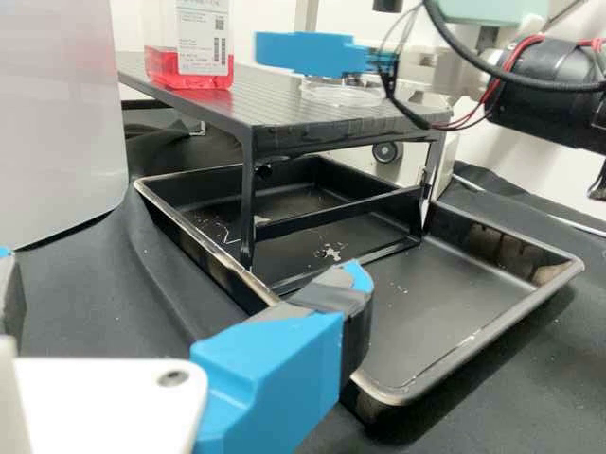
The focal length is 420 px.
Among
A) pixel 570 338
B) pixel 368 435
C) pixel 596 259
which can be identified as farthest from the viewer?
pixel 596 259

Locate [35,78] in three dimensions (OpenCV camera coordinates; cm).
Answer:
(-23.2, -13.2, 37.6)

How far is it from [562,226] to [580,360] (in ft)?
0.924

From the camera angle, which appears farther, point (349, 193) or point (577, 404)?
point (349, 193)

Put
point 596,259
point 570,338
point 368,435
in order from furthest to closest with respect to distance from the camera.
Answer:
1. point 596,259
2. point 570,338
3. point 368,435

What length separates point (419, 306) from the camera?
37.5 cm

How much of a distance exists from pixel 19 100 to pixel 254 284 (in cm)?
26.0

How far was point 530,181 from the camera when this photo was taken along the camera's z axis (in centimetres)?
69.5

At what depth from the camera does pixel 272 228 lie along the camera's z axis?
343mm

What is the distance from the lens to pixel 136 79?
0.459 meters

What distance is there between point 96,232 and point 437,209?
14.67 inches

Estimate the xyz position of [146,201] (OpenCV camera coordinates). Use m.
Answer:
(-0.168, -0.029, 0.462)

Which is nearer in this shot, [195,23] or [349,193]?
[195,23]

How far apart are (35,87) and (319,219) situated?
27.6 cm

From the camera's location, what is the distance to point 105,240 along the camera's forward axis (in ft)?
1.413

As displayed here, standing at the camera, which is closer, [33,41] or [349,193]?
[33,41]

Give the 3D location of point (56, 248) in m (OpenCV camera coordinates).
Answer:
(-0.235, 0.019, 0.411)

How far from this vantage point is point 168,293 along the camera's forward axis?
34.5 cm

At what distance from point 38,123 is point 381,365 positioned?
0.362 m

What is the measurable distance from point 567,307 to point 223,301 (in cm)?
31.3

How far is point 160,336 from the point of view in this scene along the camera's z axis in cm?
31.3

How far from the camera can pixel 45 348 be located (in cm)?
29.6

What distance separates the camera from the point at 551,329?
0.364 metres
